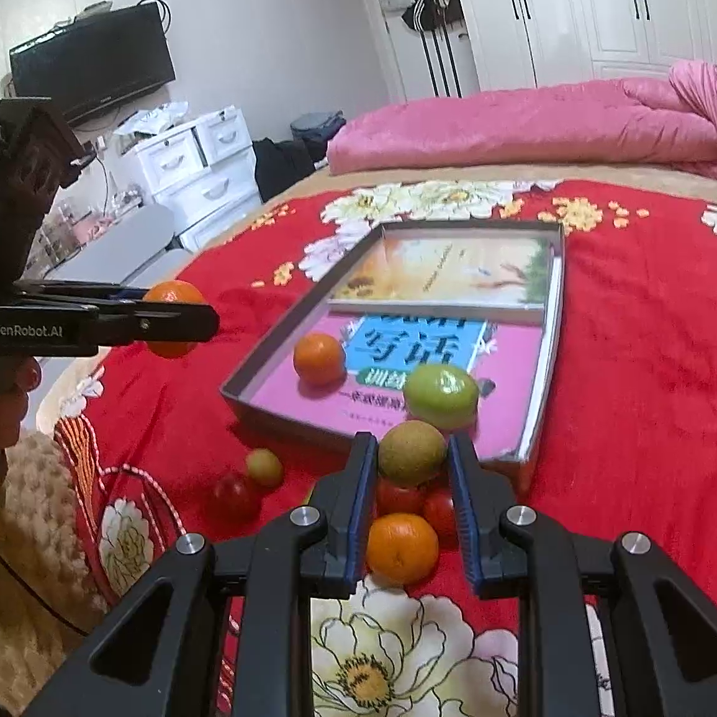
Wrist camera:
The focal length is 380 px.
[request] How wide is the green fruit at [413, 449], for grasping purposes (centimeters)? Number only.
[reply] 2.0
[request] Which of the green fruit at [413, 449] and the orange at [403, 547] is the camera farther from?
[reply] orange
